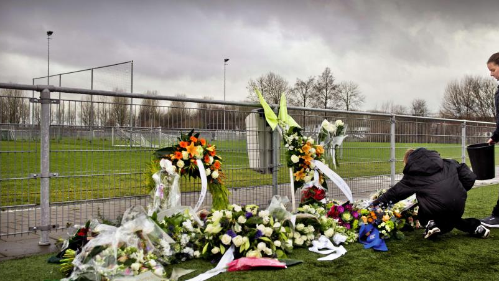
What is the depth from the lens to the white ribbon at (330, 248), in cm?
423.4
